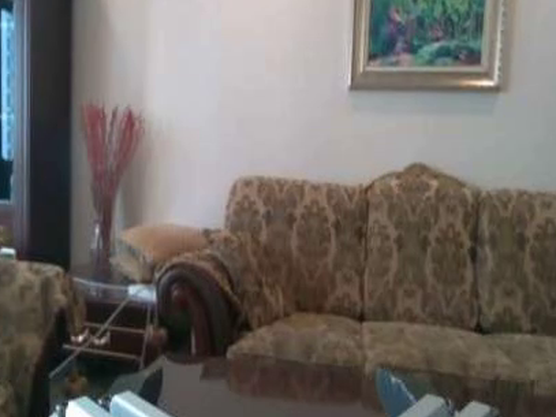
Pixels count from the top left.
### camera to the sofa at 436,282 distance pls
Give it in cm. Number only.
219.7

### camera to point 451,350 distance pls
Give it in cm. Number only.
170.7

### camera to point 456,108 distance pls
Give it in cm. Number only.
252.5

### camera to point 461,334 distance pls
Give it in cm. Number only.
199.9

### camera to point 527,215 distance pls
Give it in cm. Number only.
217.2

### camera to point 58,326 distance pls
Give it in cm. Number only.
134.7

